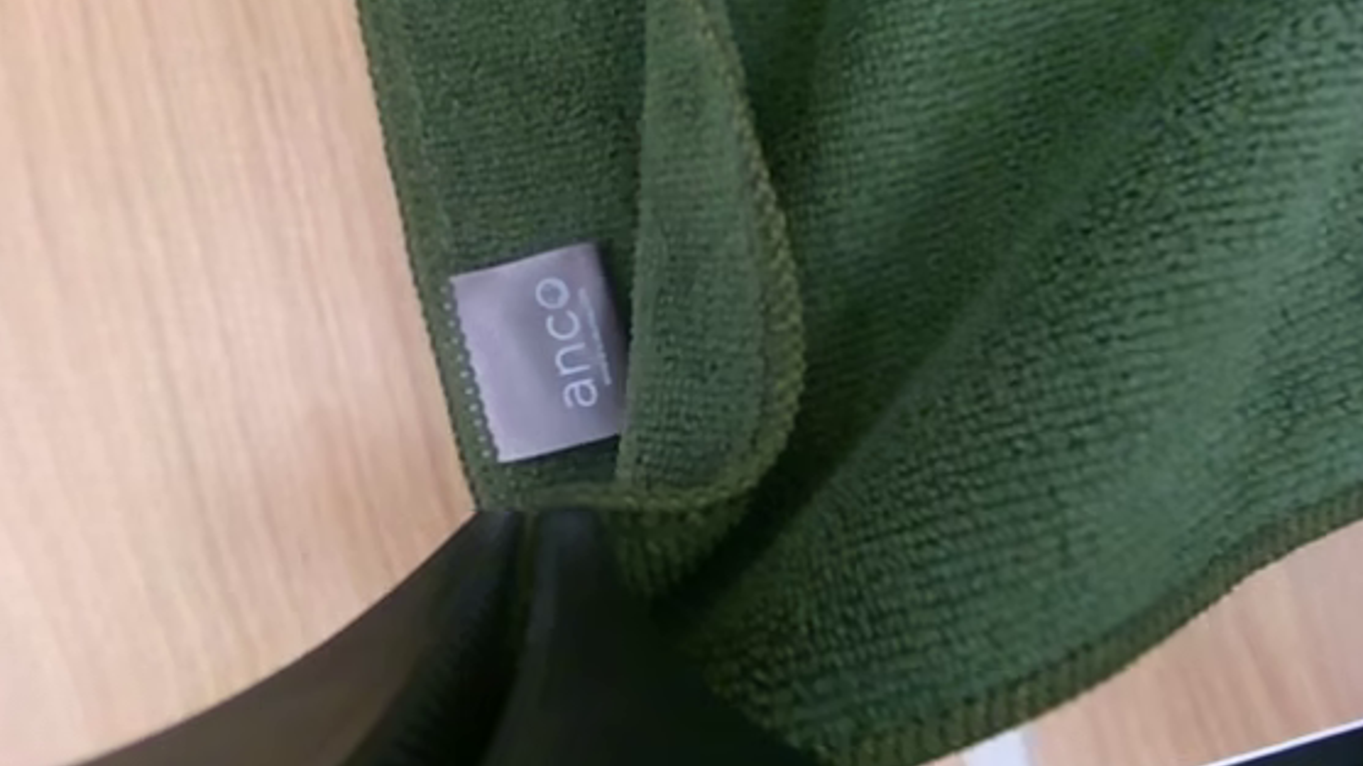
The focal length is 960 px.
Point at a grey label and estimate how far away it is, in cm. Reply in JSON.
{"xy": [537, 316], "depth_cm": 15.8}
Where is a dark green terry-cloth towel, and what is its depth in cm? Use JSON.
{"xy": [950, 69], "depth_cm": 17.3}
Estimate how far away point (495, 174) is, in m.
0.160
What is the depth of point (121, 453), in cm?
16.1
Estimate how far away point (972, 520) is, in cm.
14.7
